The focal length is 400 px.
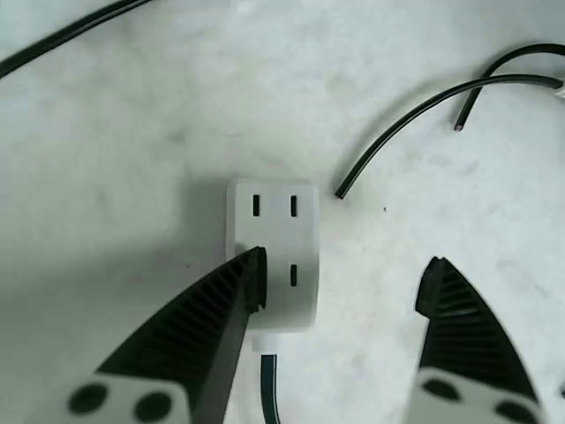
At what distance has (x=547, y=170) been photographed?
0.197 m

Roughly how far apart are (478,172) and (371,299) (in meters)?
0.079

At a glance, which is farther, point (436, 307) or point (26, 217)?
point (26, 217)

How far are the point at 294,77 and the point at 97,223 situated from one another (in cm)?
9.3

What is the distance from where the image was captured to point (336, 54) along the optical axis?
0.170m

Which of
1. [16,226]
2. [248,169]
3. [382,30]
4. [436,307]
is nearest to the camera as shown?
[436,307]

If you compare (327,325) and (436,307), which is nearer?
(436,307)

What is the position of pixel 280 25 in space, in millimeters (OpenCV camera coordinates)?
(1, -74, 164)

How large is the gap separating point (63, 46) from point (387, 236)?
139 mm

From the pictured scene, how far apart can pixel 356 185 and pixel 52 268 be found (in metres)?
0.113

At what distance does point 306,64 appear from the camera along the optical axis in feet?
0.541

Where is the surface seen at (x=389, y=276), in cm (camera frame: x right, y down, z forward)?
(4.5, 2.8, 16.2)

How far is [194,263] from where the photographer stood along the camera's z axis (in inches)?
5.50

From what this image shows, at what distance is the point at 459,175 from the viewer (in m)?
0.180

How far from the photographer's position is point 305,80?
0.537ft

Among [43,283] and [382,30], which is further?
[382,30]

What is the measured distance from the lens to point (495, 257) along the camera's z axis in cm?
18.0

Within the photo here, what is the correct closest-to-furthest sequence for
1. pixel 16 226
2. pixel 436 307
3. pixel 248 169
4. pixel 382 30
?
pixel 436 307 → pixel 16 226 → pixel 248 169 → pixel 382 30

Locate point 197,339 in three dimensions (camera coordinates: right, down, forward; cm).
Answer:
(-1.8, 3.0, 9.1)

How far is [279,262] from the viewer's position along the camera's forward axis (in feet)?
0.442

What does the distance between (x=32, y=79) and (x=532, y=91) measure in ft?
0.725

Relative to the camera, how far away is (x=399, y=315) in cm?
16.1

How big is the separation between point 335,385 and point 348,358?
1.1cm
